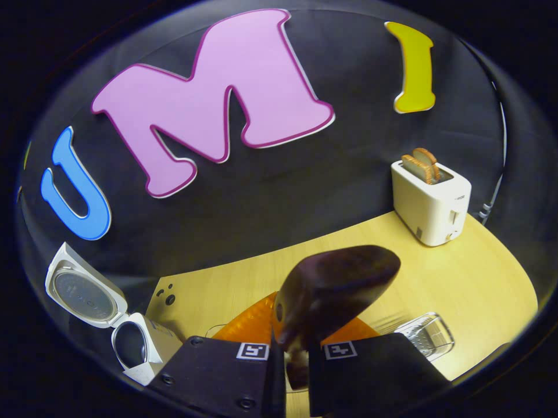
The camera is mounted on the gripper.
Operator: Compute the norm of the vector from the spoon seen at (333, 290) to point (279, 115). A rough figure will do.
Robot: 11in
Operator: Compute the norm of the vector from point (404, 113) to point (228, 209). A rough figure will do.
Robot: 18in
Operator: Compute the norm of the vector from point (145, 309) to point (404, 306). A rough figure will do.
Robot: 33in
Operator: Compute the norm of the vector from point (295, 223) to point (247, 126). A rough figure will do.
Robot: 11in
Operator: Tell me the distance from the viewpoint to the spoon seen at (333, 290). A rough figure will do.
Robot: 2in
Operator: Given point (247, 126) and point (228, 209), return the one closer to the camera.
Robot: point (247, 126)
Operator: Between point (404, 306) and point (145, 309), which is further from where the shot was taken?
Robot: point (145, 309)
